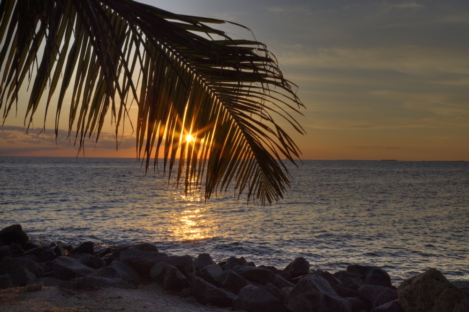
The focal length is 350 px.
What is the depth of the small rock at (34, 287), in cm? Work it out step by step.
Edges: (25, 288), (43, 285)
Real span ≈ 23.6 cm
Apparent span = sqrt((43 - 25)^2 + (288 - 285)^2) = 18 px
Distance = focal length * real span / apparent span = 350 * 23.6 / 18 = 458.9 cm
